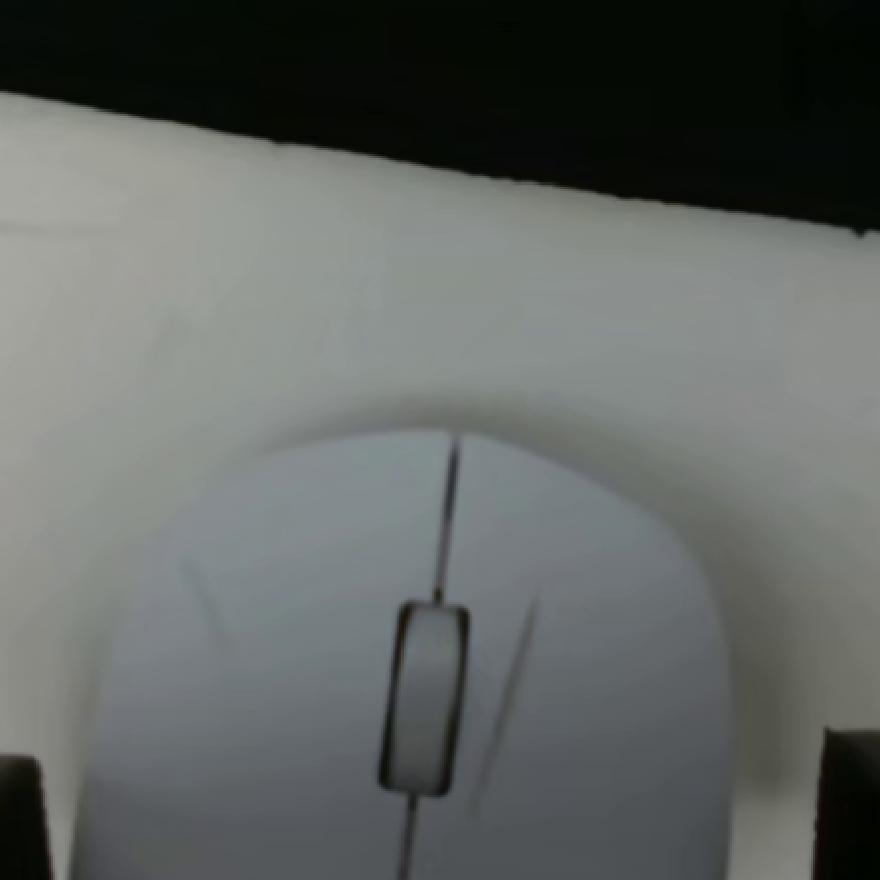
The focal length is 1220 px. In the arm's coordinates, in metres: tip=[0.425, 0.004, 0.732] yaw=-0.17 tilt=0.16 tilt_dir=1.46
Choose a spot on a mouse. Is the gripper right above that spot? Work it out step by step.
Mouse: pixel (420, 712)
Spot straight below the gripper: (434, 808)
Gap right in the image ≈ -0.001 m
Gap up in the image ≈ 0.012 m
Image right, in the arm's axes = (cos(yaw), sin(yaw)) = (cos(-0.17), sin(-0.17)) = (0.986, -0.169)
Image up, in the arm's axes = (-sin(yaw), cos(yaw)) = (0.169, 0.986)
Move = gap right × image right + gap up × image up = -0.001 × (0.986, -0.169) + 0.012 × (0.169, 0.986) = (0.001, 0.012) m
Target = tip + move = (0.425, 0.004) + (0.001, 0.012) = (0.426, 0.016) m
Distance to move = √(0.001² + 0.012²) = 0.012 m
Lined up (within 0.02 m)? 0.012 < 0.02, so yes
